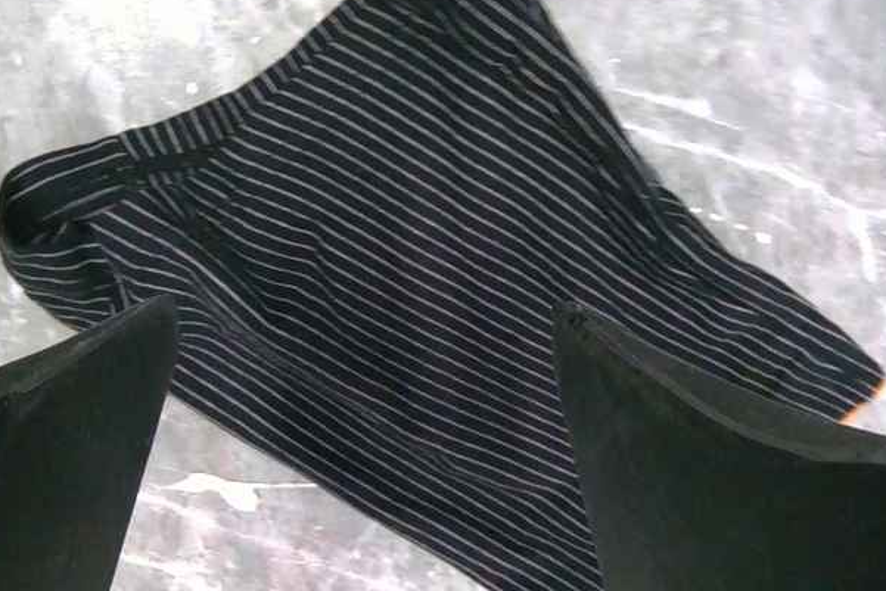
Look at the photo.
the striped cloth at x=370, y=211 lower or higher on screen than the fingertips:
higher
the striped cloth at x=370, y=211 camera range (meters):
0.213
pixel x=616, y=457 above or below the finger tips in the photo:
below
